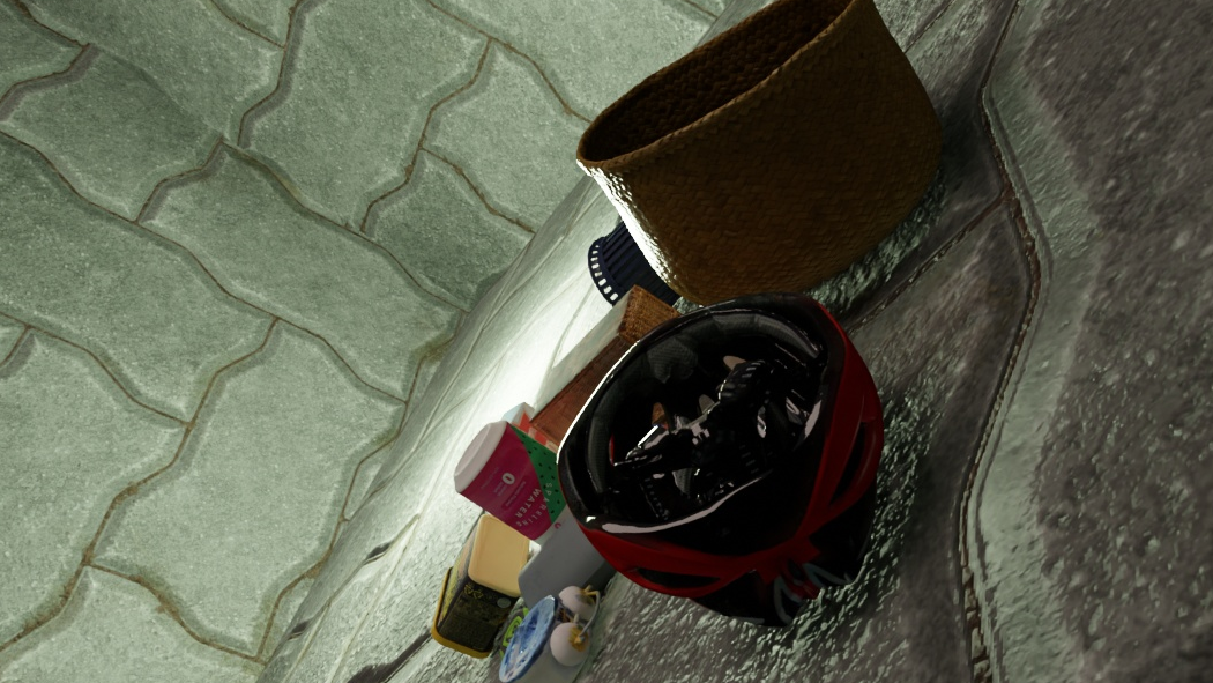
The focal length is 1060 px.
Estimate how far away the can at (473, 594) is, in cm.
121.2
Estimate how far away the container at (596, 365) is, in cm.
119.0
